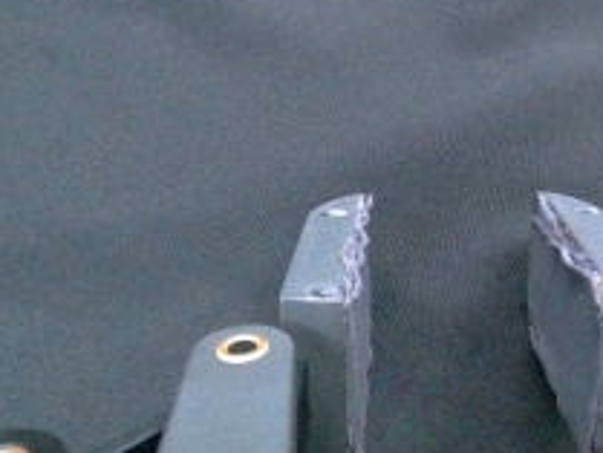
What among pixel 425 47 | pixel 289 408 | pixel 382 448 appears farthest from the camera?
pixel 425 47

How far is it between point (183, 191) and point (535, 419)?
7.6 centimetres

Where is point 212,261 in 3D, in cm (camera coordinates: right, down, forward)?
(-1.5, 0.6, 11.6)

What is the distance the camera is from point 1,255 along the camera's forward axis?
4.83 inches

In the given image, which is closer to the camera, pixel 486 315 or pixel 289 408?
pixel 289 408

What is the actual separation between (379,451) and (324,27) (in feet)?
0.323

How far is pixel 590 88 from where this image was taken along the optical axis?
122 millimetres

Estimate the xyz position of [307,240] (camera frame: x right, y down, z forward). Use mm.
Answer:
(1, 2, 86)

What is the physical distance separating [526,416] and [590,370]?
0.023 m

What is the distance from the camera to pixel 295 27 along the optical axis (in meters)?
0.149

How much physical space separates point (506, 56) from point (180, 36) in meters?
0.079

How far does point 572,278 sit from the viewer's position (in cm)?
7.7

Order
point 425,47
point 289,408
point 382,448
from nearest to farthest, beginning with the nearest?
point 289,408 < point 382,448 < point 425,47

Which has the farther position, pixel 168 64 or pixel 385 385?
pixel 168 64

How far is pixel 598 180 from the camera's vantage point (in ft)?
0.358

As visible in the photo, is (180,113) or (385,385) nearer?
(385,385)

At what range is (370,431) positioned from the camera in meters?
0.094

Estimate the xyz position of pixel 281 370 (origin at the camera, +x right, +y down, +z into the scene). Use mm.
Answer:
(-2, 15, 65)

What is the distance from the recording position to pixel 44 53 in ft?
0.531

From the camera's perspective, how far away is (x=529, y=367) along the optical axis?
0.094 metres

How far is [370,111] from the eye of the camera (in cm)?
12.8

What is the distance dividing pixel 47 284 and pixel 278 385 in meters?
0.068

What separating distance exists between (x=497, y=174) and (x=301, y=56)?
0.185 feet
